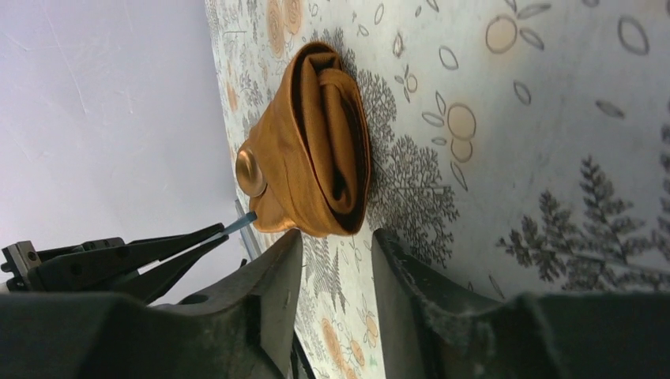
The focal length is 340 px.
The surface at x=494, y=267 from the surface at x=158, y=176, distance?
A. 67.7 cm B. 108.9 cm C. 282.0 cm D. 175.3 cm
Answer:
A
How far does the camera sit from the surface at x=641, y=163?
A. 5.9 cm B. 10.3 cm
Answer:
A
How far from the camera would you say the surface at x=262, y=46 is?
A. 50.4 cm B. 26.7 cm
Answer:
B
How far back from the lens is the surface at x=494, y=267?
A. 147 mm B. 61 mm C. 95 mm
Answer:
C
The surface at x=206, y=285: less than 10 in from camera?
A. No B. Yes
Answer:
A
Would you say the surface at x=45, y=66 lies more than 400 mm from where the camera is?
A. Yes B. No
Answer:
A
